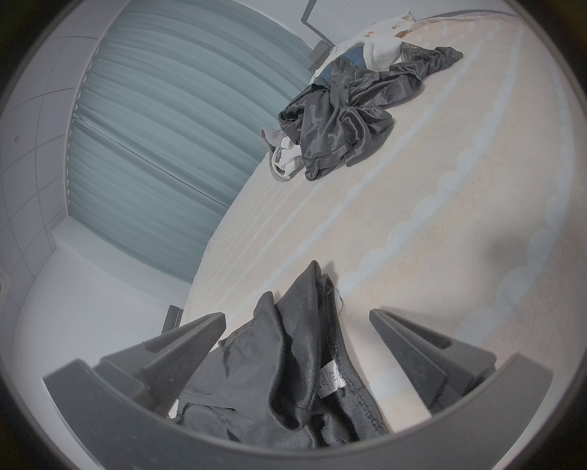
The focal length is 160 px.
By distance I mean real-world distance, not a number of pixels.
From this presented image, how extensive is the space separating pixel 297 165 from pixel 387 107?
199 mm

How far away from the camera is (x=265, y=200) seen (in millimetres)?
432

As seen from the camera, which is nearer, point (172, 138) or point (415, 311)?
point (415, 311)

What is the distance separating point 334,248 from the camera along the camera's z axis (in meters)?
0.152

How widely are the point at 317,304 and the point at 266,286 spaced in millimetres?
115

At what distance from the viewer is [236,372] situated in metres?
0.167

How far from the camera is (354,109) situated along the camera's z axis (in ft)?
0.526

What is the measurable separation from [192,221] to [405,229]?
2.022m

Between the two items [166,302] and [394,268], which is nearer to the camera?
[394,268]

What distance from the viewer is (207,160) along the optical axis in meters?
1.326

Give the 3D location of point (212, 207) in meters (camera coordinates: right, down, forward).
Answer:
(-0.895, -0.312, 1.616)

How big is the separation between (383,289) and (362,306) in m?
0.020

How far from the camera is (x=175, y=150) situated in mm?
1195

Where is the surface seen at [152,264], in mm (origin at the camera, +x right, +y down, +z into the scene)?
(-2161, 433, 1910)

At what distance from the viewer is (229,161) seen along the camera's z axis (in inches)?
54.35

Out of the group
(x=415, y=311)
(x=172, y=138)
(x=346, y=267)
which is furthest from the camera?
(x=172, y=138)

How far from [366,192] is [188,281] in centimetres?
289.4

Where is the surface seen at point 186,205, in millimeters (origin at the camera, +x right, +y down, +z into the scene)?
(-1197, -336, 1540)

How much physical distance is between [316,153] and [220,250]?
62.3cm

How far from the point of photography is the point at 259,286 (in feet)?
0.773

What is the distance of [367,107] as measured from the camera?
0.551 feet

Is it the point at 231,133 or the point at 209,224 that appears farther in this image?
the point at 209,224

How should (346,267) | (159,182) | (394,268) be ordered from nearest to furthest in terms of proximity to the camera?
(394,268) < (346,267) < (159,182)
